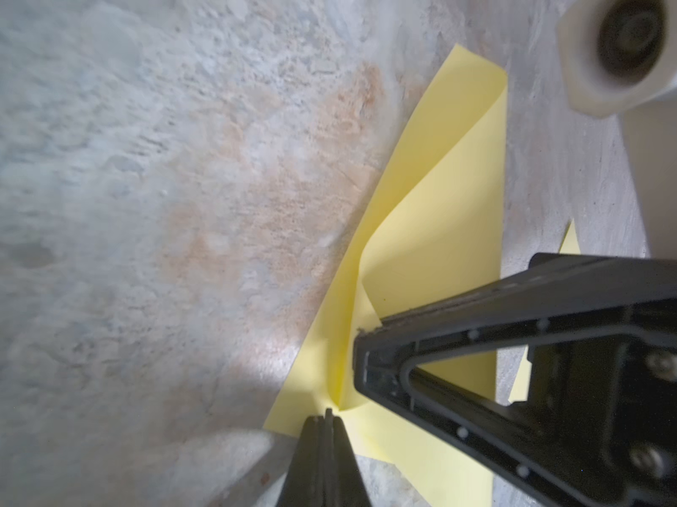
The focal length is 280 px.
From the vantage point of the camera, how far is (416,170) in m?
0.10

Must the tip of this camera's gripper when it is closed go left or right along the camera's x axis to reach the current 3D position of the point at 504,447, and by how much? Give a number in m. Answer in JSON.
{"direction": "right", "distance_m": 0.049}

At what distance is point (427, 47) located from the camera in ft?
0.35

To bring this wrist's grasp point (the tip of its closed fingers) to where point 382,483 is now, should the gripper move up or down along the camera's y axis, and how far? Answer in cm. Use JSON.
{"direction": "down", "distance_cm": 2.8}

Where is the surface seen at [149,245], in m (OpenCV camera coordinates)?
(-0.040, -0.002, 0.059)

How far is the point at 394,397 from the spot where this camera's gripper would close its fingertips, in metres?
0.03

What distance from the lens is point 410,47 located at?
0.10 metres

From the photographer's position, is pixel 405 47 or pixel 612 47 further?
pixel 405 47

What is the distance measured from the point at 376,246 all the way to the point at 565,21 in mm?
76

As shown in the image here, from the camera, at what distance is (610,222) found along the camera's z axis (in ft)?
0.97

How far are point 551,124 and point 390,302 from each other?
0.553ft

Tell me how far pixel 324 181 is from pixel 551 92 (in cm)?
17.6

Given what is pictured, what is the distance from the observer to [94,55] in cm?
5.2

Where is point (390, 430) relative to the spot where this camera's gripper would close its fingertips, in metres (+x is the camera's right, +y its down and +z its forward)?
(0.023, 0.007, 0.010)

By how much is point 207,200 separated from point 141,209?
0.043 ft

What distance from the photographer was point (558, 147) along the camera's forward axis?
194 millimetres

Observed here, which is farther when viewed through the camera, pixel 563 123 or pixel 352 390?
pixel 563 123

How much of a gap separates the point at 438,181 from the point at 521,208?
0.09 meters

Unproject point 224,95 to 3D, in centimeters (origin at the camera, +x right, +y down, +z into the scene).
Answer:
(-2.7, -3.4, 6.6)

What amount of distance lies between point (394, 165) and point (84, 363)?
9.7 centimetres

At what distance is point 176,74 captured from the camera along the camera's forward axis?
60mm

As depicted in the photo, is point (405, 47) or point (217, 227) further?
point (405, 47)

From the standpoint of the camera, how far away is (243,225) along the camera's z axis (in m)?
0.07

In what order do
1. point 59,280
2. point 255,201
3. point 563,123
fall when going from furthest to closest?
point 563,123, point 255,201, point 59,280

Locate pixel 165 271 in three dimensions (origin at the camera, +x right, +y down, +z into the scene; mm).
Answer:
(-38, 4, 61)

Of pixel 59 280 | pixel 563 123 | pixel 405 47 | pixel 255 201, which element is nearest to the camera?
pixel 59 280

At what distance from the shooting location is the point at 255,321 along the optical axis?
7.4cm
